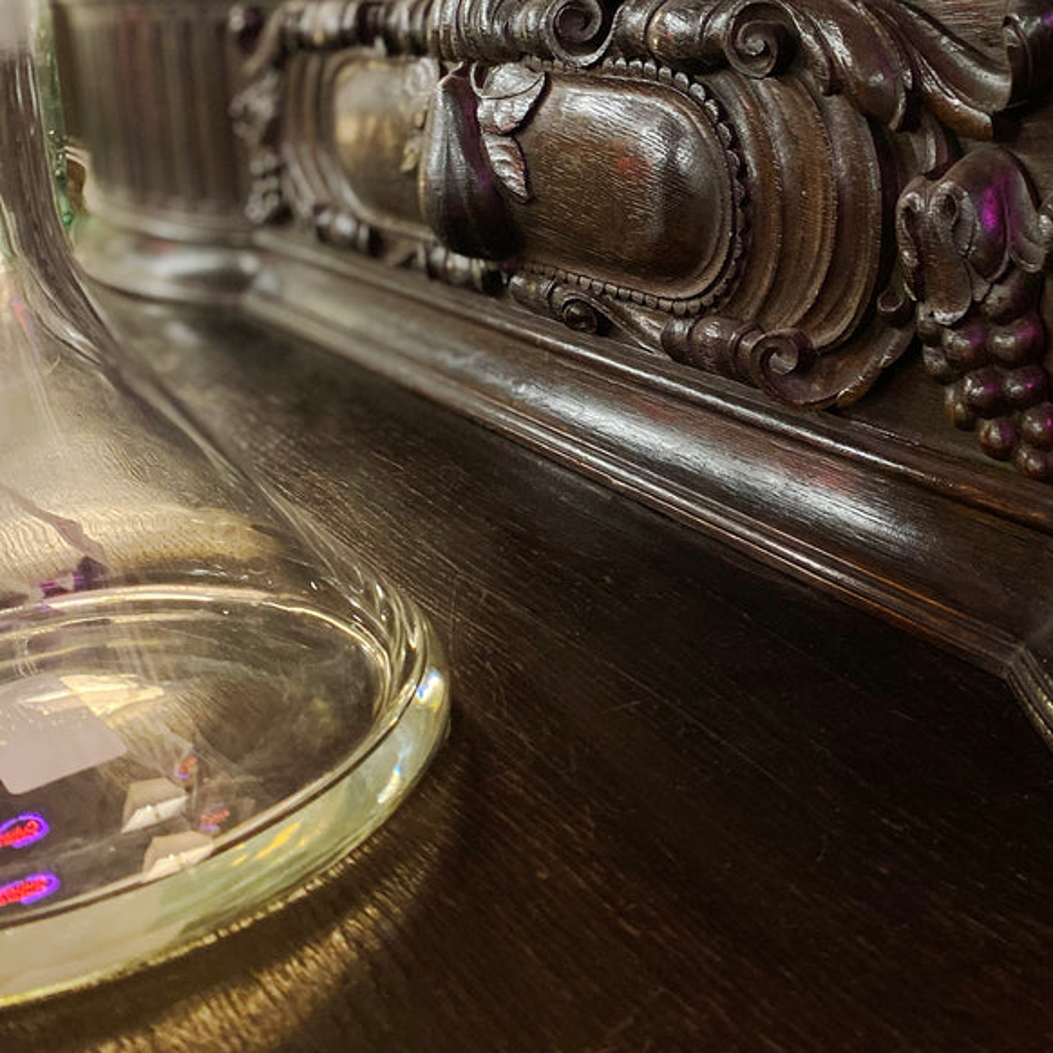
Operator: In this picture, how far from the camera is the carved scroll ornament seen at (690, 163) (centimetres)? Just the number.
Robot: 68.0
